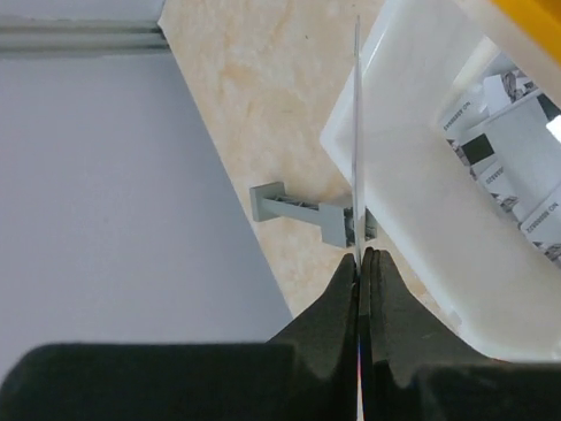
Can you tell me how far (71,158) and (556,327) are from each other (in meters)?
0.517

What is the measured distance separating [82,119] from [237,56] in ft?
0.719

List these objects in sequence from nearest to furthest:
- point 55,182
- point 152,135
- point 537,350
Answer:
point 537,350 → point 55,182 → point 152,135

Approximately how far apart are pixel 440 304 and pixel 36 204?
450mm

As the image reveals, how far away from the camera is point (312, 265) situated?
0.461 metres

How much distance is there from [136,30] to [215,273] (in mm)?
330

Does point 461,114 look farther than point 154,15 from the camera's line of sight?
No

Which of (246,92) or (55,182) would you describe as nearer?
(246,92)

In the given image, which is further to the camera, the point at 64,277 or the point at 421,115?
the point at 64,277

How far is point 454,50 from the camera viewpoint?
10.39 inches

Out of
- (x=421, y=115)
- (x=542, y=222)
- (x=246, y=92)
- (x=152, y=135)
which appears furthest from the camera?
(x=152, y=135)

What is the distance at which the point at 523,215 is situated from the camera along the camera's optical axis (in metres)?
0.264

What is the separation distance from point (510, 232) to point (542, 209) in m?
0.023

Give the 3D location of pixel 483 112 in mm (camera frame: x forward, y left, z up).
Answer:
(272, -117, 57)

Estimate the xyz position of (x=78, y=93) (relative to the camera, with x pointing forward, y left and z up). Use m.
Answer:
(0.622, 0.231, 0.137)

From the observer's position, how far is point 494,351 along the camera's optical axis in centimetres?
21.4

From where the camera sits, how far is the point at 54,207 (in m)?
0.551

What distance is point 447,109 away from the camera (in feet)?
0.963

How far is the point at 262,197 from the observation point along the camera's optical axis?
465 millimetres

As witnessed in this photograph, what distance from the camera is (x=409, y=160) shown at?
266 mm

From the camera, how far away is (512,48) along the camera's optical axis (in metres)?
0.167

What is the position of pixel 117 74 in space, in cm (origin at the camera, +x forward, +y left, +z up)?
(65.5, 19.8, 17.0)

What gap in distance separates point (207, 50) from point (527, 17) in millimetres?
430
